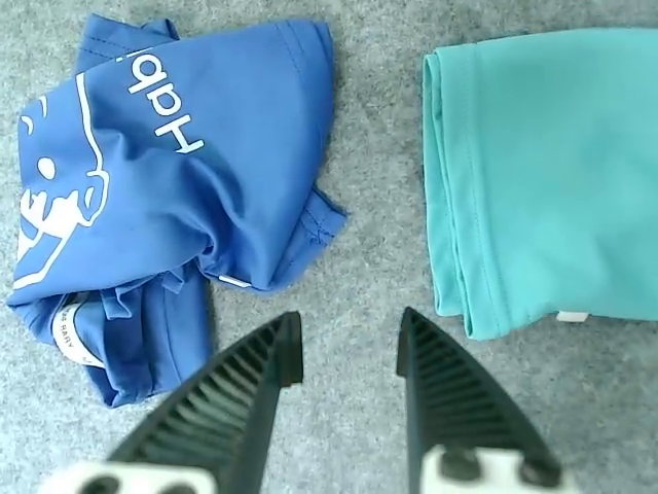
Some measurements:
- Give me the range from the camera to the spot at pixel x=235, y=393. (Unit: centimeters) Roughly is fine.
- 10 centimeters, roughly.
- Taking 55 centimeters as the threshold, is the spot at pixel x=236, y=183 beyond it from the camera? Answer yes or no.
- no
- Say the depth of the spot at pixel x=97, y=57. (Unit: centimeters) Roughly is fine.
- Roughly 23 centimeters from the viewpoint.
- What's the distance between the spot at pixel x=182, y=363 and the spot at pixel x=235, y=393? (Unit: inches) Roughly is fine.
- Roughly 7 inches.
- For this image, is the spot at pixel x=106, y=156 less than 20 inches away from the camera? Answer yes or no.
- yes
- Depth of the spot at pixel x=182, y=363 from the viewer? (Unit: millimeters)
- Maybe 267 millimeters.
